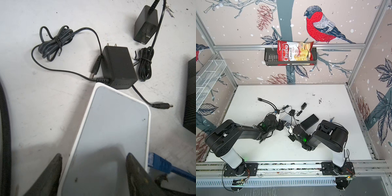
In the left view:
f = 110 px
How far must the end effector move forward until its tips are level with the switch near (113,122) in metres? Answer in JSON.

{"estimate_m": 0.024}

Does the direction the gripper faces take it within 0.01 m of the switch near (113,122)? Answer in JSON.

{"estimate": false}

